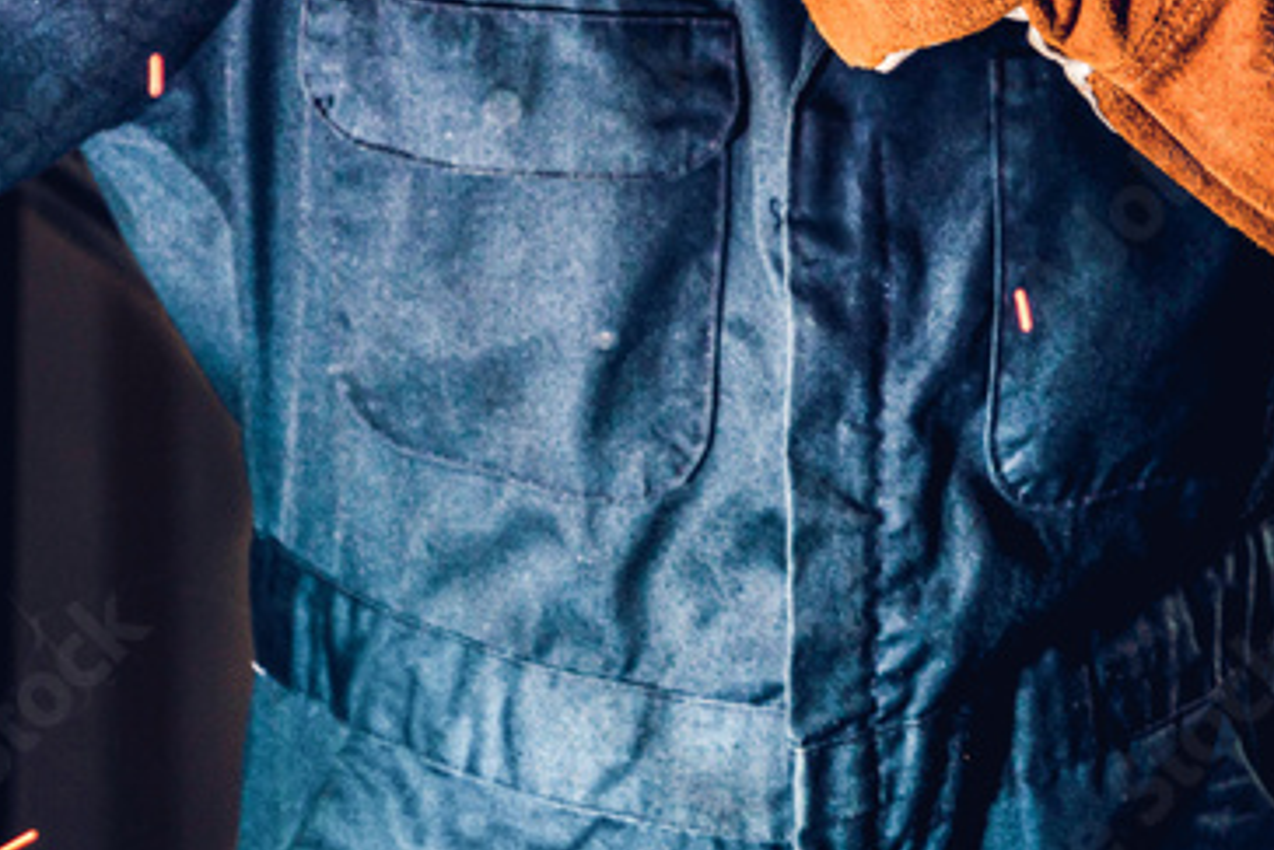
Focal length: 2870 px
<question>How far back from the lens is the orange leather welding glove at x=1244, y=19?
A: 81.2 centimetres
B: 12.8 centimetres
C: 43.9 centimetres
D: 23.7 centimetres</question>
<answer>A: 81.2 centimetres</answer>
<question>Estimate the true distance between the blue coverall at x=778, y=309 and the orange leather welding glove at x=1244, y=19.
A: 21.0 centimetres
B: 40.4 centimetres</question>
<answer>A: 21.0 centimetres</answer>
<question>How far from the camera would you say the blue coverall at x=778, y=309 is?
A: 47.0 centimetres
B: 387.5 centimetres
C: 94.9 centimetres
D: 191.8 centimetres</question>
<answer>C: 94.9 centimetres</answer>
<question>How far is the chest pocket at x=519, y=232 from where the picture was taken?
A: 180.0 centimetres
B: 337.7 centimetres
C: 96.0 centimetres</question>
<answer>C: 96.0 centimetres</answer>
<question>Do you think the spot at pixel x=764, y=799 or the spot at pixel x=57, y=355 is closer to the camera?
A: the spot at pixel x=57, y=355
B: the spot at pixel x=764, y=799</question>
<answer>B: the spot at pixel x=764, y=799</answer>
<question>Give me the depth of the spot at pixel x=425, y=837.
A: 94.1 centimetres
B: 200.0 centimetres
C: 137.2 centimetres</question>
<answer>A: 94.1 centimetres</answer>
